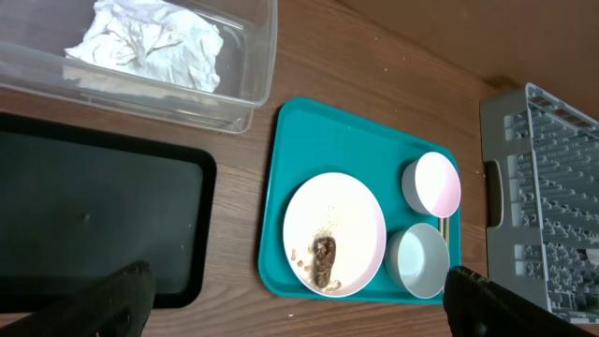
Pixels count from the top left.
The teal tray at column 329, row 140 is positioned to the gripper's right.
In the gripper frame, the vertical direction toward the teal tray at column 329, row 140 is down.
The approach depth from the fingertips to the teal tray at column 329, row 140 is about 416 mm.
